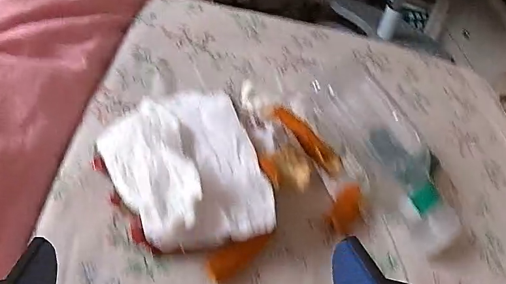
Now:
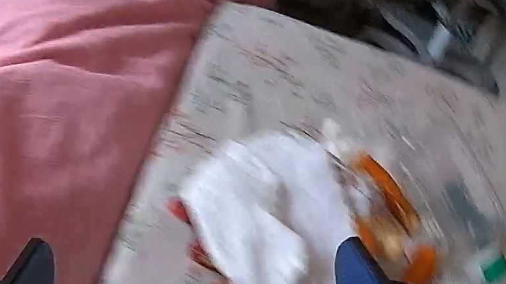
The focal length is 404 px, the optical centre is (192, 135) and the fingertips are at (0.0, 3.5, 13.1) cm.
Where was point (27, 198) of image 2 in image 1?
out of view
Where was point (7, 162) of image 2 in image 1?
out of view
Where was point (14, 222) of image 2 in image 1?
out of view
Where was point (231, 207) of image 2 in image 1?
[138, 152]
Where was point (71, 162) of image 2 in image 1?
[4, 130]
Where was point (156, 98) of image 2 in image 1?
[83, 78]
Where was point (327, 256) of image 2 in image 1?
[234, 187]
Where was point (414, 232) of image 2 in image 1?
[336, 173]
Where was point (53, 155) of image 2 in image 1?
out of view
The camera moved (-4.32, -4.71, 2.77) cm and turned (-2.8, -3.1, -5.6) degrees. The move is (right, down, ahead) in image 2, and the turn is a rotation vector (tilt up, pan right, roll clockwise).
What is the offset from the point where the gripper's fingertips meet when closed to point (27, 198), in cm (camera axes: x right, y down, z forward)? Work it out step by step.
Match in image 1: out of view, so can't triangulate
Estimated depth ~ 22.0 cm
Right of the camera ~ -9.7 cm
Down from the camera ~ 3.7 cm
Offset = (right, down, depth) - fingertips = (-9.7, 3.7, 22.0) - (0.0, 3.5, 13.1) = (-9.7, 0.2, 8.9) cm
Between the fingers? no
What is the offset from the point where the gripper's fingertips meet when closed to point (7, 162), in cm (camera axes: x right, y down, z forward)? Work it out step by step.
Match in image 1: out of view, so can't triangulate
Estimated depth ~ 22.2 cm
Right of the camera ~ -11.0 cm
Down from the camera ~ 1.6 cm
Offset = (right, down, depth) - fingertips = (-11.0, 1.6, 22.2) - (0.0, 3.5, 13.1) = (-11.0, -1.9, 9.1) cm
Between the fingers? no
